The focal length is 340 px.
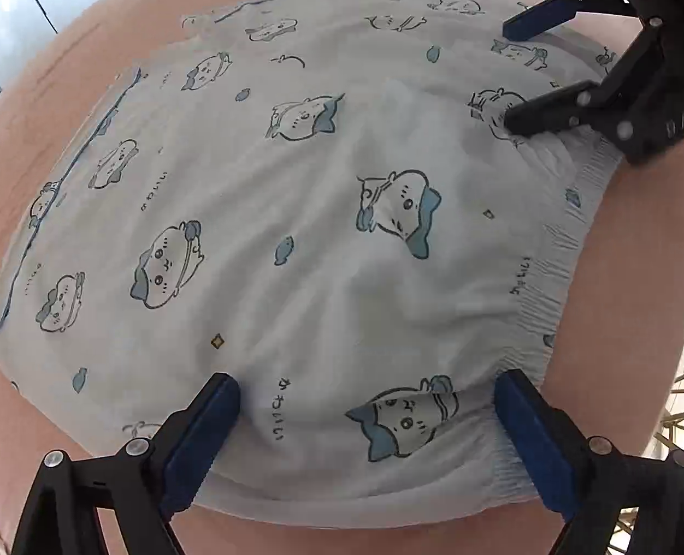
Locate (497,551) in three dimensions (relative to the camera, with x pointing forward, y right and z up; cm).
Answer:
(10.2, 6.8, -12.5)

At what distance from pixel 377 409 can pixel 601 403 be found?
11.2 centimetres

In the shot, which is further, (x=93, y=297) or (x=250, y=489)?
(x=93, y=297)

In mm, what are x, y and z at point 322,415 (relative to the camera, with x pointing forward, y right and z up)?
(120, -8, -52)

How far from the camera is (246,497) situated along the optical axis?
11.6 centimetres

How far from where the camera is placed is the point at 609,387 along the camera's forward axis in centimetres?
11.9

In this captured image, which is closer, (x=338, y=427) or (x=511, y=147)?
(x=338, y=427)

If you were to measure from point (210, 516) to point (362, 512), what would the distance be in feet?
0.243

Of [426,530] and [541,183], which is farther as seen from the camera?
[541,183]

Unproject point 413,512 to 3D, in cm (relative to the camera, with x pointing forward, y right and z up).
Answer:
(10.6, 2.7, -9.3)

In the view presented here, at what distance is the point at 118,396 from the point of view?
0.469 ft

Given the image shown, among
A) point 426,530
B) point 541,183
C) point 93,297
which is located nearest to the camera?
point 426,530

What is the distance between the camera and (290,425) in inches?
4.78

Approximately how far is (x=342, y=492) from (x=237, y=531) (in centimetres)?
5.7

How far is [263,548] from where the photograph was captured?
113mm

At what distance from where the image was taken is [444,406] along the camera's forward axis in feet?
0.386

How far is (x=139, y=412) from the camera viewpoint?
0.451 feet

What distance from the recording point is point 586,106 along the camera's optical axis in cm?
11.2

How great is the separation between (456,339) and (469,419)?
33 millimetres

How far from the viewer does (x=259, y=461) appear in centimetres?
11.9

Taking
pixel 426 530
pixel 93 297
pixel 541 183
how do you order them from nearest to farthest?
1. pixel 426 530
2. pixel 541 183
3. pixel 93 297

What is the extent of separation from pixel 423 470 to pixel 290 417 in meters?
0.056

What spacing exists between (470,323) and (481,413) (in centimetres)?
3.7
